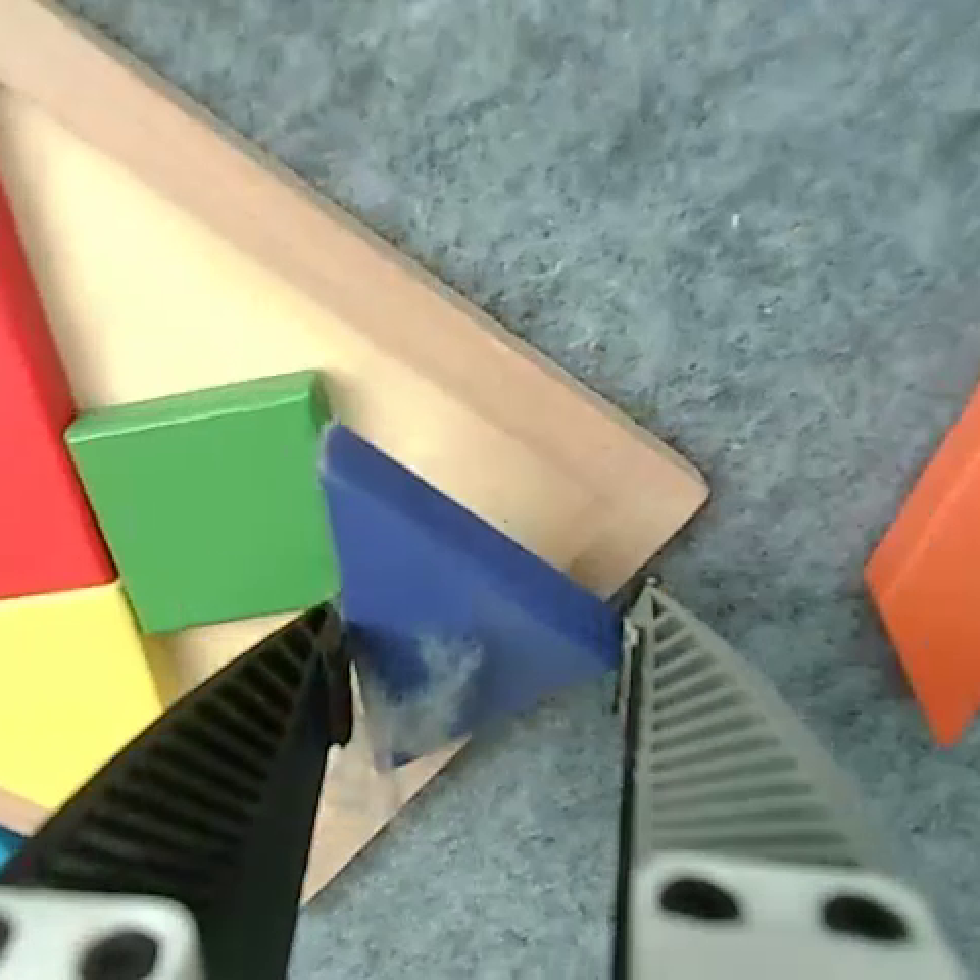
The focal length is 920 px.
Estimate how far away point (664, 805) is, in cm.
8.6
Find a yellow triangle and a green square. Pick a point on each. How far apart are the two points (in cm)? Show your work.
Yellow triangle: at (23, 693), depth ≈ 14.4 cm
Green square: at (199, 478), depth ≈ 12.6 cm
Offset across the image ≈ 4.6 cm
Depth offset = 14.4 − 12.6 = 1.8 cm
Total distance = √(offset across the image² + depth offset²) = √(4.6² + 1.8²) = 4.9 cm
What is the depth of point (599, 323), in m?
0.126
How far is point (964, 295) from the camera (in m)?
0.124
